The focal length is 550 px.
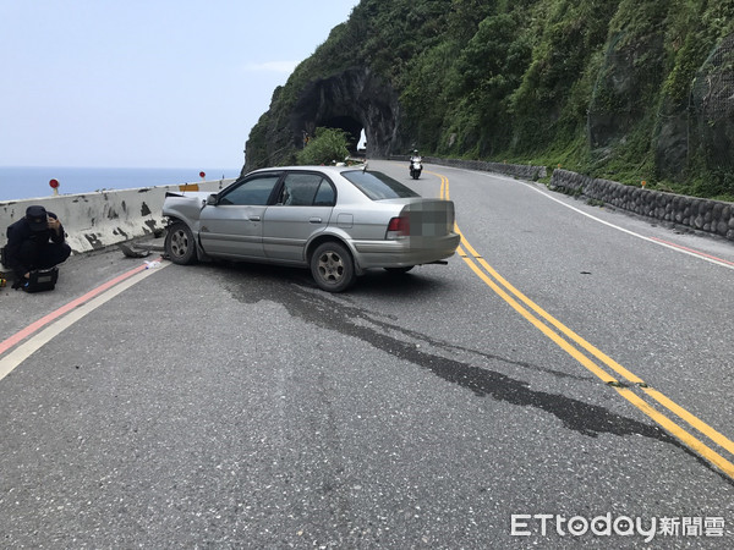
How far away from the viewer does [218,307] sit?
6379 millimetres

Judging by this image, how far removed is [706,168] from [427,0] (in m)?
63.2

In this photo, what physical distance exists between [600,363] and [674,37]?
761 inches

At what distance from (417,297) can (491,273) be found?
70.3 inches

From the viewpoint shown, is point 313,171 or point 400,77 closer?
point 313,171

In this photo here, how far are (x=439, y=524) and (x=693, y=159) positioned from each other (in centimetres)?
1575

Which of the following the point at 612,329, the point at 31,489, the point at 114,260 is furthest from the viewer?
the point at 114,260

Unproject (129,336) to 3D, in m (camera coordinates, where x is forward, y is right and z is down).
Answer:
(5.34, -2.31, 0.60)

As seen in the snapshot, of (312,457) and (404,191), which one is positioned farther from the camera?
(404,191)

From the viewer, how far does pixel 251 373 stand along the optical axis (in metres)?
4.43

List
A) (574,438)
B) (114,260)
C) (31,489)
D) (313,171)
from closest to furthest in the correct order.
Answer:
(31,489)
(574,438)
(313,171)
(114,260)

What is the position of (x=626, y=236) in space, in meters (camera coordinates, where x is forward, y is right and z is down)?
(11.80, 5.59, -0.83)

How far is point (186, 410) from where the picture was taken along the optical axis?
3812mm

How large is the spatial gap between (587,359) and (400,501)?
261 cm

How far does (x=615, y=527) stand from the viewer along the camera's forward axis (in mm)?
2660

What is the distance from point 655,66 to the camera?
2092 cm

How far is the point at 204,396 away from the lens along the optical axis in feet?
13.2

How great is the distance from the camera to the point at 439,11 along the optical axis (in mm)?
67688

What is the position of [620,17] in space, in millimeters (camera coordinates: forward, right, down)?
(24141, 11167, -11329)

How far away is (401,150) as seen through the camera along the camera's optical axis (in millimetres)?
66625

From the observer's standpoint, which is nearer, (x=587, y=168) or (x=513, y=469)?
(x=513, y=469)

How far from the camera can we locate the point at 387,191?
7316mm

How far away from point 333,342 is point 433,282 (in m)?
2.78
